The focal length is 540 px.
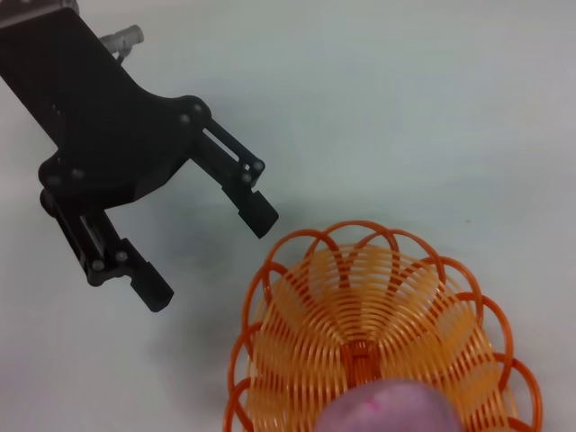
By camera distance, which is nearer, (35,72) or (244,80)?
(35,72)

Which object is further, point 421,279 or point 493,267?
point 493,267

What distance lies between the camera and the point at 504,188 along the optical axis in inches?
13.68

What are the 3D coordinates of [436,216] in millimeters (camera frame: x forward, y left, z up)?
(335, -87, 1)

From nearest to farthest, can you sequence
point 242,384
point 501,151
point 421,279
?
point 242,384, point 421,279, point 501,151

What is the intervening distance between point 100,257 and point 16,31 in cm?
11.0

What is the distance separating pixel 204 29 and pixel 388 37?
159 millimetres

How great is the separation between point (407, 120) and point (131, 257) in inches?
9.19

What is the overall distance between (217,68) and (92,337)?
241 millimetres

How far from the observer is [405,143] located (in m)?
0.377

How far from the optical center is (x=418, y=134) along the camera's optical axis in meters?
0.382

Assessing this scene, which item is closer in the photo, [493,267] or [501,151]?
[493,267]

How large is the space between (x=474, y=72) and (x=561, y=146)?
0.093 meters

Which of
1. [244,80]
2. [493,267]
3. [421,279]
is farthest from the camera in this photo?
[244,80]

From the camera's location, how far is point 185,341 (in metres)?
0.289

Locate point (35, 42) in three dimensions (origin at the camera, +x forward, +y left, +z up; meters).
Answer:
(0.246, 0.115, 0.078)

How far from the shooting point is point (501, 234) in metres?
0.325

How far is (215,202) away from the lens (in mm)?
350

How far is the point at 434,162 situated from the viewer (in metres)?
0.364

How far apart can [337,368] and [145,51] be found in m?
0.322

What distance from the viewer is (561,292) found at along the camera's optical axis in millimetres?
299

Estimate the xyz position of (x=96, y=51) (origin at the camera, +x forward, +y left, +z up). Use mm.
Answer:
(252, 90, 76)

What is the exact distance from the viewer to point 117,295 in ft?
1.014
